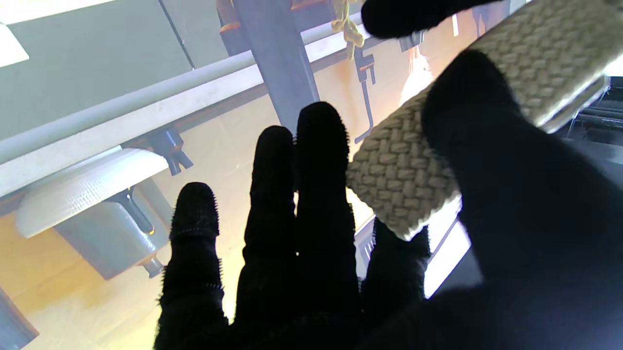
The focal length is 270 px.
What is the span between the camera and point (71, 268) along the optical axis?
293mm

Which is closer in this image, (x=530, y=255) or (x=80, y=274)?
(x=530, y=255)

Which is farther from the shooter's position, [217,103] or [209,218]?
[217,103]

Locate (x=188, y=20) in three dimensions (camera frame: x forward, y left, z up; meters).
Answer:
(0.315, 0.146, 0.184)

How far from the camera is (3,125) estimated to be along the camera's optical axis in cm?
24.0

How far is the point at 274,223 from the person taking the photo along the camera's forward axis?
0.107 m

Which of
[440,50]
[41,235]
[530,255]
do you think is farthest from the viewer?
[440,50]

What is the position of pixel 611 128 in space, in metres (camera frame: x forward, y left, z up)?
(3.359, -3.884, 0.610)

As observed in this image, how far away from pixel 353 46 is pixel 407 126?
1.440ft

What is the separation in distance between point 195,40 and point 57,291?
0.328 meters

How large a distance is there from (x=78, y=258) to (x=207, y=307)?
30.1cm

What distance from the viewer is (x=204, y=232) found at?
0.383ft

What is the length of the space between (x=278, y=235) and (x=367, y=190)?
3.9cm

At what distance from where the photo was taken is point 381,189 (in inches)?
3.75

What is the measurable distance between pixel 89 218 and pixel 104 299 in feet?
0.347

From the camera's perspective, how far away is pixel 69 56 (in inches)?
10.21

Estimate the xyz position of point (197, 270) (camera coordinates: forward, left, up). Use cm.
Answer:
(10.7, 4.6, -3.8)

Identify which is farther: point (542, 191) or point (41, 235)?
point (41, 235)

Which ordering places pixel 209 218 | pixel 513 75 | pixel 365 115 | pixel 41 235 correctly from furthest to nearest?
pixel 365 115
pixel 41 235
pixel 209 218
pixel 513 75

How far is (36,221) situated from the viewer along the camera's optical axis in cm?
26.7

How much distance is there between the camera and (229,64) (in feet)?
1.154

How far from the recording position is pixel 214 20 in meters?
0.332

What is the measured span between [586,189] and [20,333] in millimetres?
460
